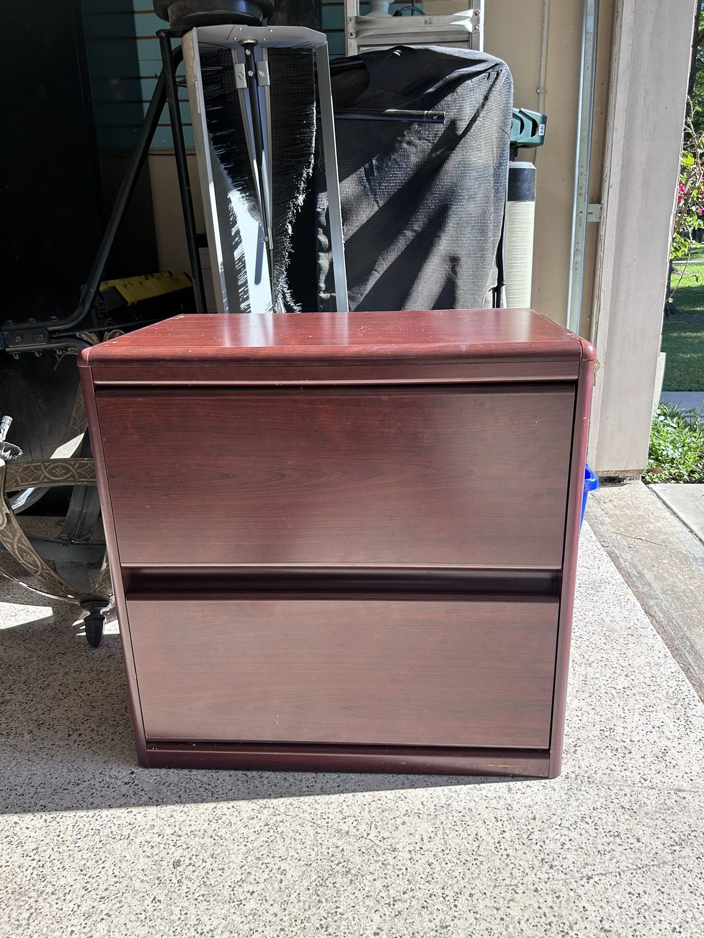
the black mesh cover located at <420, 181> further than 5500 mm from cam no
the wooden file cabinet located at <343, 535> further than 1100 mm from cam yes
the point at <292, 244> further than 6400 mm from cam no
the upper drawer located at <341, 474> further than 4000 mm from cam no
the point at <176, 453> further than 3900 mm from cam no
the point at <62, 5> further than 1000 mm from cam yes
